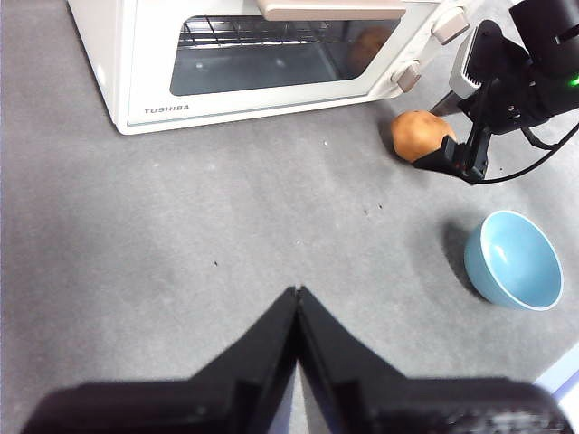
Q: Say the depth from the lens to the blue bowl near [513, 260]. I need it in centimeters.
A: Around 52.1 centimeters.
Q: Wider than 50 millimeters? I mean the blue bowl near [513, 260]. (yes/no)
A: yes
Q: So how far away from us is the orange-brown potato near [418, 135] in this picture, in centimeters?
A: Its depth is about 50.1 centimeters.
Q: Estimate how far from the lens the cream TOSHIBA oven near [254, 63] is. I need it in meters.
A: Somewhere near 0.468 meters.
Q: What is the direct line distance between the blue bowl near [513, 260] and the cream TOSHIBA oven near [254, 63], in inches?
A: 15.7 inches or so.
